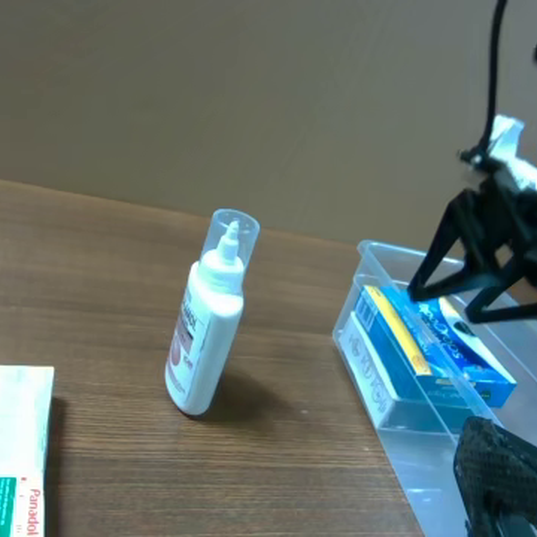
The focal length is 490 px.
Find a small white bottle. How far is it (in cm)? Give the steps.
Location: (214, 303)
Edge pixels: (183, 305), (239, 319)
Apparent size = √((239 - 183)² + (319 - 305)²) = 58 px
Physical size ≈ 3.7 cm
Distance from the camera = focal length · physical size / apparent size = 490 · 3.7 / 58 = 31.3 cm
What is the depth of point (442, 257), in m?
0.345
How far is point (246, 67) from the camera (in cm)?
53.3
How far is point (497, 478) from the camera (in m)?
0.081
